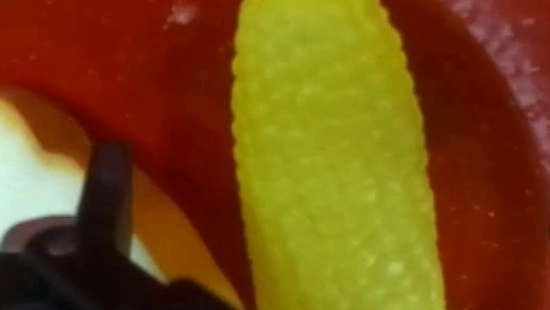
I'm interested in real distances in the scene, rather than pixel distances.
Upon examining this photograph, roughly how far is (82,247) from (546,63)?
105mm

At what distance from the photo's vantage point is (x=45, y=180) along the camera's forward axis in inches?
6.89

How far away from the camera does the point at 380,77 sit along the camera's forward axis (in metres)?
0.157

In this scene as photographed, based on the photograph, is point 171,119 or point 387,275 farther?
point 171,119

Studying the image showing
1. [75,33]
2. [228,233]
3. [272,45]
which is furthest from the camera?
[228,233]

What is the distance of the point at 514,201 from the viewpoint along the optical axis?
186mm

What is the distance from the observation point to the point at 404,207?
0.163 m

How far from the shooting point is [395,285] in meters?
0.165

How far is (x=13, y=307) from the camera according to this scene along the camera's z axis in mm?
110

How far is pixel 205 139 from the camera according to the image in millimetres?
196

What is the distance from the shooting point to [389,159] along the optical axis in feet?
0.526

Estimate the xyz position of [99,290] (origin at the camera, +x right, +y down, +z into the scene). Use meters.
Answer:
(-0.023, 0.018, 0.104)

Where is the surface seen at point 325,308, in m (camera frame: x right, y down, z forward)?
(0.010, 0.031, 0.167)

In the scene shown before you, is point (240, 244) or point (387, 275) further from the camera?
point (240, 244)

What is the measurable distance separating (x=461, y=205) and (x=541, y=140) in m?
0.026

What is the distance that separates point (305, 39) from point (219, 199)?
0.064 meters

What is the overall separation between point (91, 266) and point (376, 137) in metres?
0.070

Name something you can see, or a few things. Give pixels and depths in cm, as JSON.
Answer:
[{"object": "yellow toy", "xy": [332, 145], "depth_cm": 15.9}]
